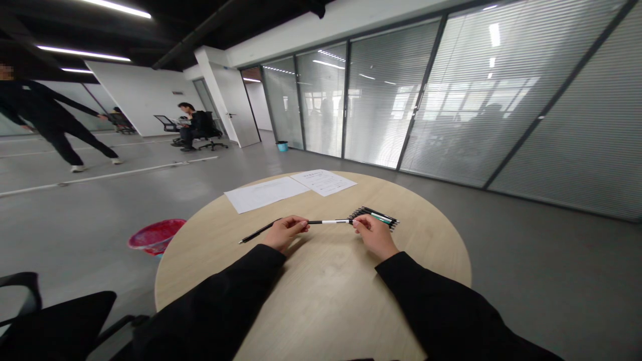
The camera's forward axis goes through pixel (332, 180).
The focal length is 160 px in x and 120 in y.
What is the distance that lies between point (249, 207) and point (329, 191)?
316 mm

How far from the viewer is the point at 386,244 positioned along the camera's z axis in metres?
0.351

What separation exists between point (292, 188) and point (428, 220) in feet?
1.786

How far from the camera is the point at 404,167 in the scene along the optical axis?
8.689 feet

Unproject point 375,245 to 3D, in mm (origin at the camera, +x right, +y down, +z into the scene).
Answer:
(96, 191, 355)

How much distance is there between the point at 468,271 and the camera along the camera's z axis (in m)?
0.369

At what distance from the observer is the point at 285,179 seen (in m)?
0.824

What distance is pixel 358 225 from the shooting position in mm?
404

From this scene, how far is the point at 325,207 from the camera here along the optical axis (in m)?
0.597

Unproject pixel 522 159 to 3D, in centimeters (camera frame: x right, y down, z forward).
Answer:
(212.0, -32.5, 178.5)

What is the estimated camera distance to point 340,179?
2.680 feet

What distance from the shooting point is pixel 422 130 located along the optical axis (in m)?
4.103

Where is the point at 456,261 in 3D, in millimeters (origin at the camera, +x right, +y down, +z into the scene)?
(304, 262, 392)

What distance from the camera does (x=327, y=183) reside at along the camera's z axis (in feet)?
2.555
